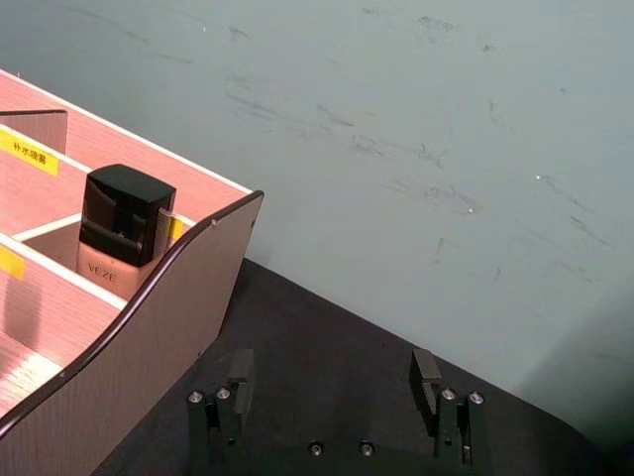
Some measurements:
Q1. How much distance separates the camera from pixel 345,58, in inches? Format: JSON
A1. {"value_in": 14.2}

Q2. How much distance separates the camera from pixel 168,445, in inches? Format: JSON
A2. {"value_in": 9.4}

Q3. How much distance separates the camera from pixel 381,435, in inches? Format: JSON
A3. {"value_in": 11.8}

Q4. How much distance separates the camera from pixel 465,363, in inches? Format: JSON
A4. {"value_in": 16.9}

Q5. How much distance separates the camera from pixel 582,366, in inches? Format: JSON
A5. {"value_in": 15.4}

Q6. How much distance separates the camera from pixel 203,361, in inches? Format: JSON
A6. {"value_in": 11.9}

